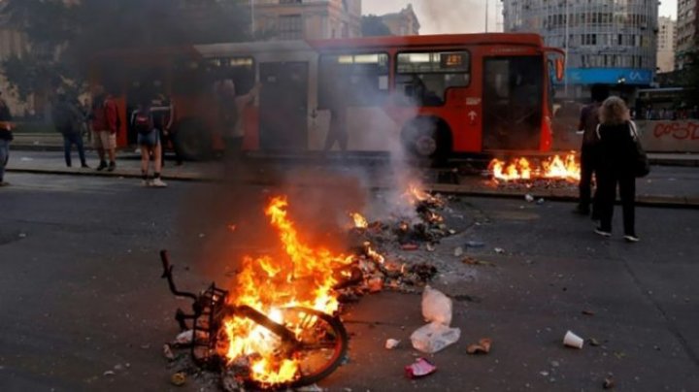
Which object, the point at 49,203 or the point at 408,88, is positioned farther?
the point at 408,88

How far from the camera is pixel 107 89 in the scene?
6785 millimetres

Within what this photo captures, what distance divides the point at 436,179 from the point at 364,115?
2049 mm

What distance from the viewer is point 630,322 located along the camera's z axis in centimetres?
407

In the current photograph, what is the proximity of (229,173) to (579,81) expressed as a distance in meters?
70.3

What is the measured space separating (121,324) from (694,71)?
1389 inches

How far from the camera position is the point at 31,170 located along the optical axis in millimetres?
12766

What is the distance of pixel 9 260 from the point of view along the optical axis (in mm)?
5711

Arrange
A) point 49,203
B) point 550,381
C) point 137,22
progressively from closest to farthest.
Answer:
point 550,381, point 137,22, point 49,203

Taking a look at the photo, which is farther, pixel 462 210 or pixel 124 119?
pixel 124 119

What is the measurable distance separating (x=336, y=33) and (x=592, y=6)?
260ft

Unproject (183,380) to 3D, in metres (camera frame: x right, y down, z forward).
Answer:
(-0.85, 0.95, 3.21)

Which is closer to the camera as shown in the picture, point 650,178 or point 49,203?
point 49,203

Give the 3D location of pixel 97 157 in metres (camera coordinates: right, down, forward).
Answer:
(-6.88, -1.05, 17.11)

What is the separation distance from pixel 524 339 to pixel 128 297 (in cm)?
283

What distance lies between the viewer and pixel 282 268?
15.3 feet

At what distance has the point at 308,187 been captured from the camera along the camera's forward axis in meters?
8.76

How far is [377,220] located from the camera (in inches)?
275

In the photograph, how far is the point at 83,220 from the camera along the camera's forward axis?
758 centimetres

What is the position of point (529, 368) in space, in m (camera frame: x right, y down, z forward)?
(0.97, 0.93, 3.38)

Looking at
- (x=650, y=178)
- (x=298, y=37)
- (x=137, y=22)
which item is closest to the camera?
(x=137, y=22)

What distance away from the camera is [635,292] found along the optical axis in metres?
4.72

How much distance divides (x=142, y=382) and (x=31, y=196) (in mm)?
7333
